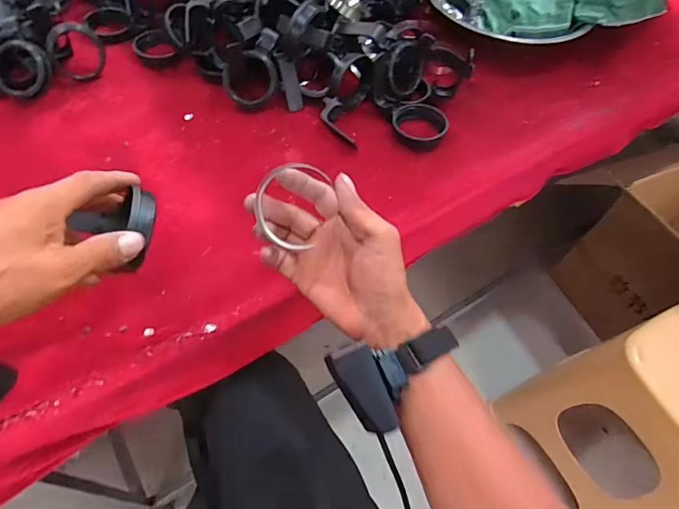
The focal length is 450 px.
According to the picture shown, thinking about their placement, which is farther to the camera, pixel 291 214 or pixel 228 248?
pixel 228 248

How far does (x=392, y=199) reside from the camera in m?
0.54

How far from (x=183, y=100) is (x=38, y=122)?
185mm

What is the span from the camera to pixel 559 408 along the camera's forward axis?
0.91 m

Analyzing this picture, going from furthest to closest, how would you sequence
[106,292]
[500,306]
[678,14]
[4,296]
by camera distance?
[500,306], [678,14], [106,292], [4,296]

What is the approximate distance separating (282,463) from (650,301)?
899 millimetres

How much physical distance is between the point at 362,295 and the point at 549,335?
96.5 cm

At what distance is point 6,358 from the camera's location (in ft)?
1.25

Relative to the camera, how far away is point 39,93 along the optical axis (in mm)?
575

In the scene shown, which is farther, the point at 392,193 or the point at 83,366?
the point at 392,193

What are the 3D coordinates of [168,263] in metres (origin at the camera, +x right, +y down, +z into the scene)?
(-0.178, 0.009, 0.463)

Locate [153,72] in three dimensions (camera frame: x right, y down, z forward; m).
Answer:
(-0.260, -0.254, 0.615)

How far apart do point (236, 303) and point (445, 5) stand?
586 millimetres

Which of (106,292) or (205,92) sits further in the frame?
(205,92)

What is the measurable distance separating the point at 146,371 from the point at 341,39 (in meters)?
0.47

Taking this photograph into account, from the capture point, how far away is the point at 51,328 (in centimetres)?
40.7

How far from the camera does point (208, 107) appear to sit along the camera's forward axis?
60.1 centimetres

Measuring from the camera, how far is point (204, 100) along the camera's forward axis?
1.983 ft

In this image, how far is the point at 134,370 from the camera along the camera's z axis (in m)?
0.40

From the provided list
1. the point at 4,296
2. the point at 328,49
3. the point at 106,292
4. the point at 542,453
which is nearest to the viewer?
the point at 4,296

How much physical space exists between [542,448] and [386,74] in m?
0.81

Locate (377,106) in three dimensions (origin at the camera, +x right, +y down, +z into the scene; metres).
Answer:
(0.049, -0.198, 0.606)

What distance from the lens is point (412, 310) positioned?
0.38 meters
